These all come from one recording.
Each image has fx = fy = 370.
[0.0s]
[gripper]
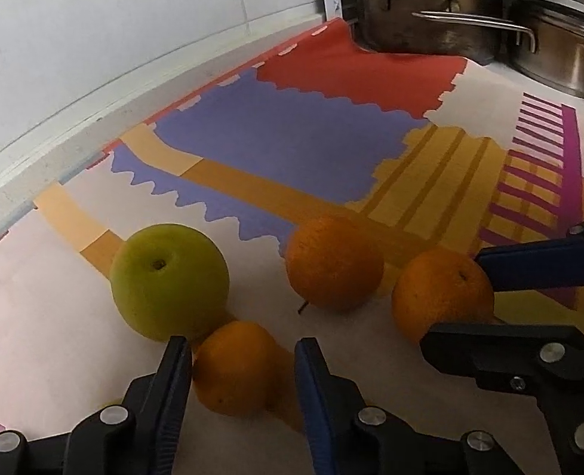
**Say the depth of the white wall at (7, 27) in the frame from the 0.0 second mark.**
The depth is 16.8 cm.

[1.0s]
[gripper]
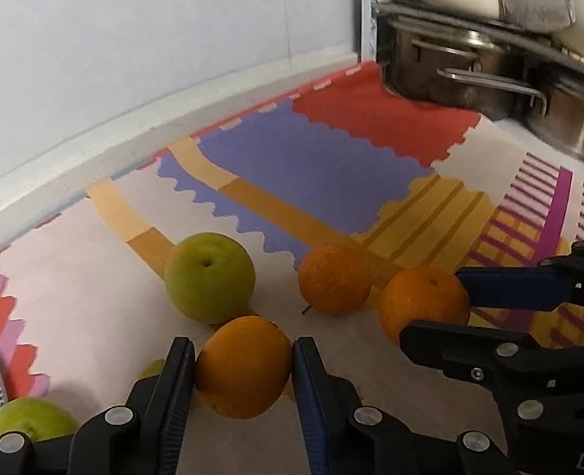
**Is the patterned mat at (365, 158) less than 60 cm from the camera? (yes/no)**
Yes

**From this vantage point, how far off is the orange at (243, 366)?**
Looks like 11.2 cm.

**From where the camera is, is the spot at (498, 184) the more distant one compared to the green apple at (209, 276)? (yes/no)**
Yes

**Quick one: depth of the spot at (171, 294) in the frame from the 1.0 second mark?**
I'd say 17.7 cm.

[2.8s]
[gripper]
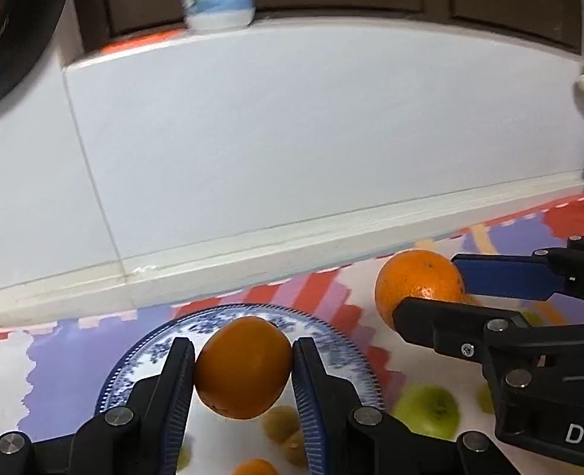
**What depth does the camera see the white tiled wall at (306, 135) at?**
31.8 cm or so.

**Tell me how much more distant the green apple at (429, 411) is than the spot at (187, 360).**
That's about 10.0 cm.

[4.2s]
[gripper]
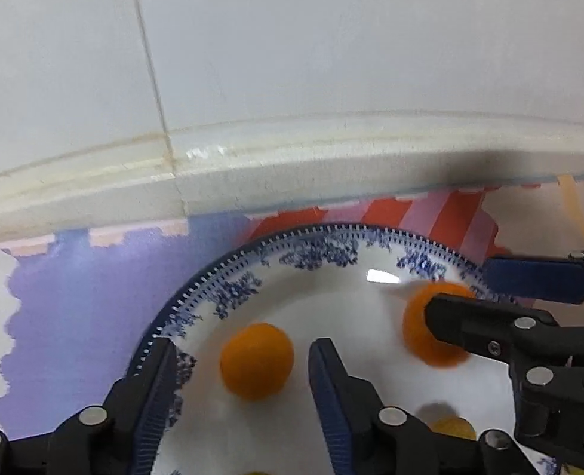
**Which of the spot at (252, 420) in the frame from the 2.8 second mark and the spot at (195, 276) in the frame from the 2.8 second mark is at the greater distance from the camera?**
The more distant is the spot at (195, 276) in the frame from the 2.8 second mark.

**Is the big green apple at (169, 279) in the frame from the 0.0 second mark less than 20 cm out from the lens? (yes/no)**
Yes

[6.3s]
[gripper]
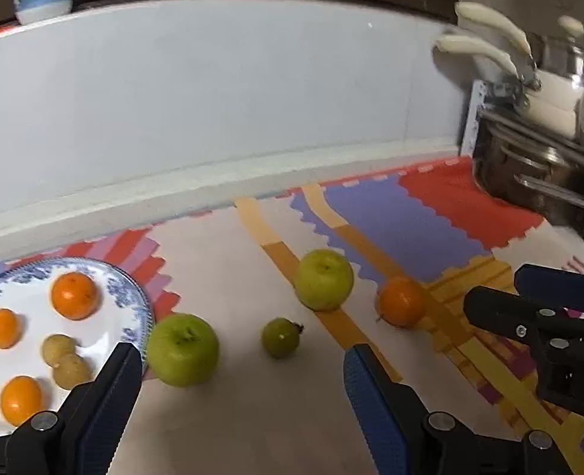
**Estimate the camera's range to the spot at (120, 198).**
Around 36.3 cm.

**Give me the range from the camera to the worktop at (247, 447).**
Looks like 19.6 cm.

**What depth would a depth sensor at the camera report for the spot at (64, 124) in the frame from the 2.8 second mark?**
Close to 24.1 cm.

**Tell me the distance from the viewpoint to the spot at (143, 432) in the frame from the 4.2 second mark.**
7.3 cm.

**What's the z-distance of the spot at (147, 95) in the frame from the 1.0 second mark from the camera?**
Somewhere near 30.2 cm.

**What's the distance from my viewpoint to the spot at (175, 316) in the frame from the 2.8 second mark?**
Maybe 32.7 cm.

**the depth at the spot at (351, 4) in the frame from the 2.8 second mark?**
32.6 cm from the camera.

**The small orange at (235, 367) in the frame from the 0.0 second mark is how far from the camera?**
Roughly 11.3 cm from the viewpoint.

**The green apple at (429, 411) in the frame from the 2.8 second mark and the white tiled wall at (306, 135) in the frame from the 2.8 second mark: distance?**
I get 24.1 cm.

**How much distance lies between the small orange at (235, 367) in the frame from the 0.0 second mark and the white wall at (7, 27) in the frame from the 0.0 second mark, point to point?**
Approximately 26.8 cm.

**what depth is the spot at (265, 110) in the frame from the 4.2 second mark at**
19.7 cm or so.

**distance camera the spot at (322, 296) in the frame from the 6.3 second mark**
Roughly 28.0 cm.

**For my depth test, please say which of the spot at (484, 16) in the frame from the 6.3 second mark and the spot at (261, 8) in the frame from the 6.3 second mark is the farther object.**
The spot at (484, 16) in the frame from the 6.3 second mark is farther.

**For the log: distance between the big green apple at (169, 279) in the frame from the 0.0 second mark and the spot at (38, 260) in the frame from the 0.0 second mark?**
Approximately 13.9 cm.

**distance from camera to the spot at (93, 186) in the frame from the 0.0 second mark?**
Roughly 24.3 cm from the viewpoint.

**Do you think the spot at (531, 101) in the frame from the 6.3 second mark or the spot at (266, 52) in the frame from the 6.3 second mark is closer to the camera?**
The nearer one is the spot at (266, 52) in the frame from the 6.3 second mark.

